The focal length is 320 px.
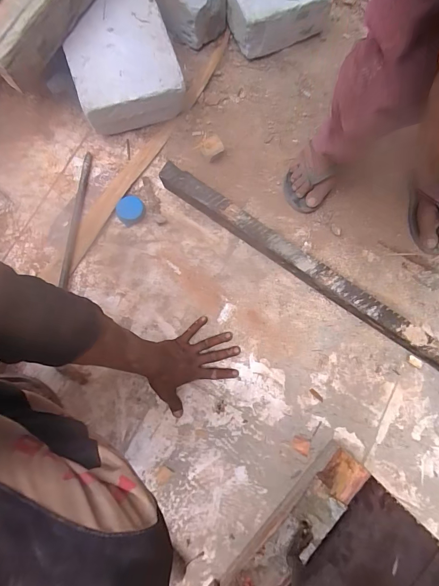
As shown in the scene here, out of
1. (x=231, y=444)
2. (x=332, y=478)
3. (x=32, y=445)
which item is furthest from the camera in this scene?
(x=231, y=444)

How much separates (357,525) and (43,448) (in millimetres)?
463

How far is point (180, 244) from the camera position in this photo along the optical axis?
647 millimetres

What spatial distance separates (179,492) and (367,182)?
2.236 feet

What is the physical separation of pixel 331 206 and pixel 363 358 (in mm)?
308

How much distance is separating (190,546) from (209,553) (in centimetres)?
3.6

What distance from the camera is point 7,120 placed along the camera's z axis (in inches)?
26.76

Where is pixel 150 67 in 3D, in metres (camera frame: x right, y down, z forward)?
(-0.129, -0.418, 0.564)

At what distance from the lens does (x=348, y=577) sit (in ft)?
1.534

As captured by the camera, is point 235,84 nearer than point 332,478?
No

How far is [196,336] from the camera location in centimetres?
62.2

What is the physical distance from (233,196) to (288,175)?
0.401 feet

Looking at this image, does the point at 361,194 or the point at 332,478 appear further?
the point at 361,194

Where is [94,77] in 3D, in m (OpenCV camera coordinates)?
(-0.233, -0.404, 0.573)

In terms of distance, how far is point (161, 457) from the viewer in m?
0.607

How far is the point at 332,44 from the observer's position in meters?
0.630

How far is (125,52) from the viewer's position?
572 millimetres

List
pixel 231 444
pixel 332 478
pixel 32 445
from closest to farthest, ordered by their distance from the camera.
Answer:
pixel 32 445 < pixel 332 478 < pixel 231 444

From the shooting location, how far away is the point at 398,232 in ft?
2.092

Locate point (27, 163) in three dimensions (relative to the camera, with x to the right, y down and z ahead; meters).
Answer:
(-0.407, -0.277, 0.666)

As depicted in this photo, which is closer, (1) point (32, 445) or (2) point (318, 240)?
(1) point (32, 445)

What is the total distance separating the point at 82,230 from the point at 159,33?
0.408 meters

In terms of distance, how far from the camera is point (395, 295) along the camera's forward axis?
63.1 cm
